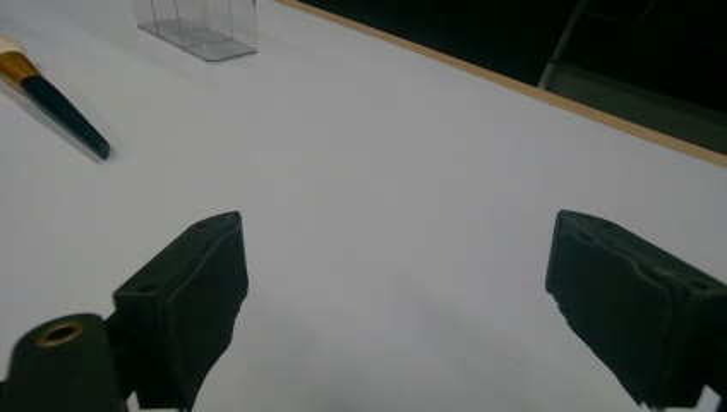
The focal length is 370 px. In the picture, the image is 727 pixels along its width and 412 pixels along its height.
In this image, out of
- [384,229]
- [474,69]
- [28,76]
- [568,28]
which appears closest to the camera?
[384,229]

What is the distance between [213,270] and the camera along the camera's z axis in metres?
0.077

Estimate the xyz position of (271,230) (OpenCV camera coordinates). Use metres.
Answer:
(-0.049, 0.014, 0.202)

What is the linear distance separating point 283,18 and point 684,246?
49.0cm

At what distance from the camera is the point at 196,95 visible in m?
0.302

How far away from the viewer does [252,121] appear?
0.284 meters

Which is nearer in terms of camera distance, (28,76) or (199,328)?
(199,328)

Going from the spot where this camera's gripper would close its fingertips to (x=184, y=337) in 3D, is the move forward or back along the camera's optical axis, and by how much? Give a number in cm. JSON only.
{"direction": "back", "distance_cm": 4.7}

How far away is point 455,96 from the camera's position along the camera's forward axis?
372mm

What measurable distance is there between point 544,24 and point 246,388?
6.053ft

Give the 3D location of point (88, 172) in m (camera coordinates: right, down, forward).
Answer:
(-0.161, -0.019, 0.217)

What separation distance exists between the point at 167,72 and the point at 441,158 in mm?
250

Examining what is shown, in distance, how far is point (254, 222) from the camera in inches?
8.08

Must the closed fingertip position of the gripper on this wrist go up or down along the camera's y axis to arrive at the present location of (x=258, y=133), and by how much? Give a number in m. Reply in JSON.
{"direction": "up", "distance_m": 0.060}

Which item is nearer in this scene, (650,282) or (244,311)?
(650,282)

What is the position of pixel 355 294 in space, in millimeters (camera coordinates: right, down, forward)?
(-3, 42, 179)

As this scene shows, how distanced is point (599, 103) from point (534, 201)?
63.37 inches

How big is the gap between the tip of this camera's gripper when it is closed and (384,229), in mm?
103

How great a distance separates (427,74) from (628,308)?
374 millimetres

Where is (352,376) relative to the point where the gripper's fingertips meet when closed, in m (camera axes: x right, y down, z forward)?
(-0.013, 0.062, 0.036)

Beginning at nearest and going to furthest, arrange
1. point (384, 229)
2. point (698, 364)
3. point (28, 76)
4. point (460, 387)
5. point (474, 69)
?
1. point (698, 364)
2. point (460, 387)
3. point (384, 229)
4. point (28, 76)
5. point (474, 69)

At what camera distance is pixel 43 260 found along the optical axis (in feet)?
0.556

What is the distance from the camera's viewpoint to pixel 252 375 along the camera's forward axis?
144 millimetres

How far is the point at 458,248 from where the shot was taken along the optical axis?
212 millimetres

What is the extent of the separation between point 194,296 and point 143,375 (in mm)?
15

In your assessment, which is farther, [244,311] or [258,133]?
[258,133]

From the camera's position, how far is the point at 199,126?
0.270m
